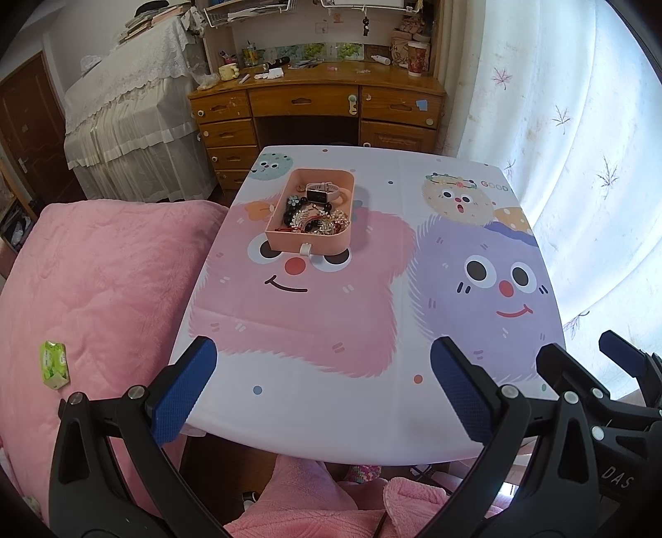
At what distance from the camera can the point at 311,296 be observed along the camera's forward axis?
0.382 m

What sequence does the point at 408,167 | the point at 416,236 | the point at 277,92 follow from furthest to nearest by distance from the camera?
the point at 277,92
the point at 408,167
the point at 416,236

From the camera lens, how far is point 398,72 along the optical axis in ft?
3.025

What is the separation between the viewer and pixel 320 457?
248 mm

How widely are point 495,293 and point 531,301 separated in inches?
3.29

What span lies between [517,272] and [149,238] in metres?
0.947

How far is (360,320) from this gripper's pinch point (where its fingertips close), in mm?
235

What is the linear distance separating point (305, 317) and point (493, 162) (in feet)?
2.281

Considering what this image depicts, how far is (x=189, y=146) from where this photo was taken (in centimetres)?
119.6

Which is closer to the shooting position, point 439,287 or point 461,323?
point 461,323

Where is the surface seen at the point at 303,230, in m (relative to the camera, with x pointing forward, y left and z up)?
(0.427, 0.036, 0.050)

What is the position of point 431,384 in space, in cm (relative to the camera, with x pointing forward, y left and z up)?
(29.2, -14.4, -16.8)

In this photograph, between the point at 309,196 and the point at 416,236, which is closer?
the point at 416,236

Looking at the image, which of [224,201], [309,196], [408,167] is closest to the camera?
[309,196]

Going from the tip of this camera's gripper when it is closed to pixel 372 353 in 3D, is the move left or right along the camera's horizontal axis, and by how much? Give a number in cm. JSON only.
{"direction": "right", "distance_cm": 6.6}

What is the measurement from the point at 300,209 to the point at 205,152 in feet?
4.015

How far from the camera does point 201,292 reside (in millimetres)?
393

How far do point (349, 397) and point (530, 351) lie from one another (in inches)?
11.94

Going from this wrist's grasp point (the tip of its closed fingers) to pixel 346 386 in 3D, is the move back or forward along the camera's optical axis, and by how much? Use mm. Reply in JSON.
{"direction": "forward", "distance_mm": 172}

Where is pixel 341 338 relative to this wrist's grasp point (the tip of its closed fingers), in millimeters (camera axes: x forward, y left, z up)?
(210, -24, -75)

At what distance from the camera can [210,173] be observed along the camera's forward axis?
1445 mm

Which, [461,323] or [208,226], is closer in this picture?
[461,323]

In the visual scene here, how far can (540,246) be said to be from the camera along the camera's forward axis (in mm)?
399

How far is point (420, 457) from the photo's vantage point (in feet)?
0.774

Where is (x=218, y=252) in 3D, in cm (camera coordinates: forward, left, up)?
(44.2, 19.6, 1.4)

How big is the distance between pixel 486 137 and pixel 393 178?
0.366m

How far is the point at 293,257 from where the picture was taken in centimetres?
42.4
